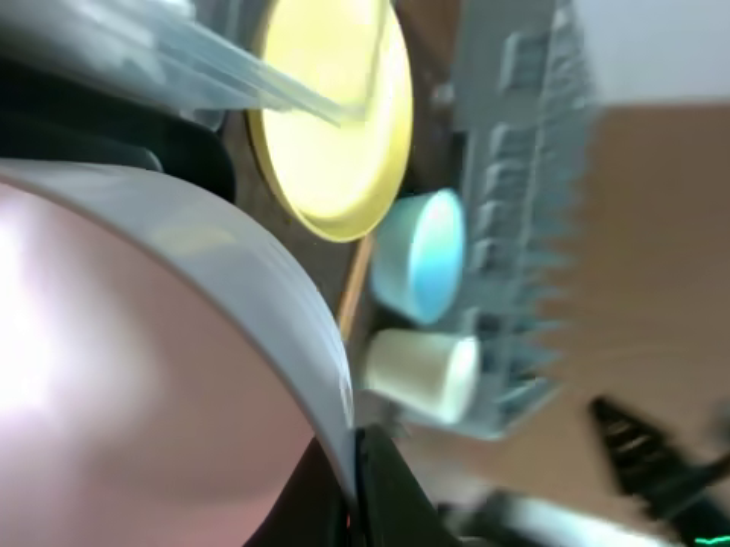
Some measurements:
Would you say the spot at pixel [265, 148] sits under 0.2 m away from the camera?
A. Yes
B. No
B.

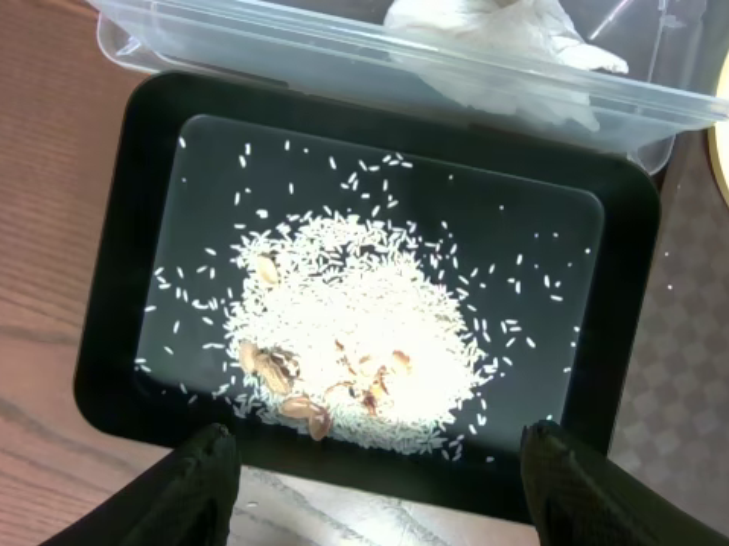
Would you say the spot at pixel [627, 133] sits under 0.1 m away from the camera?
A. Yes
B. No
B.

